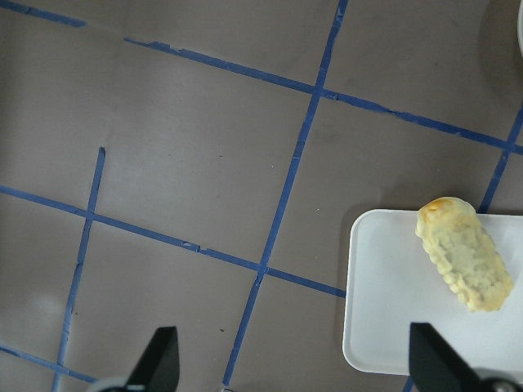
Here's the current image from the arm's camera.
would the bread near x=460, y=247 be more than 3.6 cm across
Yes.

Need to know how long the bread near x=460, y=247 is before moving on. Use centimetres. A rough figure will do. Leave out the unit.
15

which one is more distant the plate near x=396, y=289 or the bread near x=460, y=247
plate

